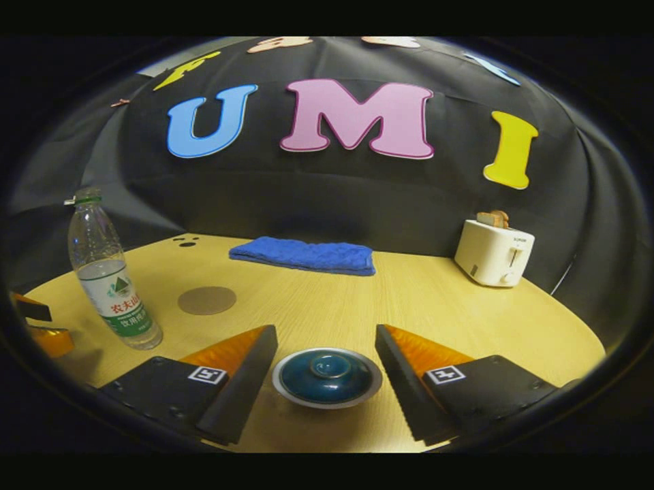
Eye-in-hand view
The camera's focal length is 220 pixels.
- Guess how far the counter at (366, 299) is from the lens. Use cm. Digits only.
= 37.1
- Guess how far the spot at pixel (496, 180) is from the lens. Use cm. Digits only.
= 46.6
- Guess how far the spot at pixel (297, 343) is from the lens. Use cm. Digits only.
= 24.5
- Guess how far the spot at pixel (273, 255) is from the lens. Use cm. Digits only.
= 52.9
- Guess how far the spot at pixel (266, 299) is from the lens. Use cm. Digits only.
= 35.3
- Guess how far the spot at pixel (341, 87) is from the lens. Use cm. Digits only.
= 42.7
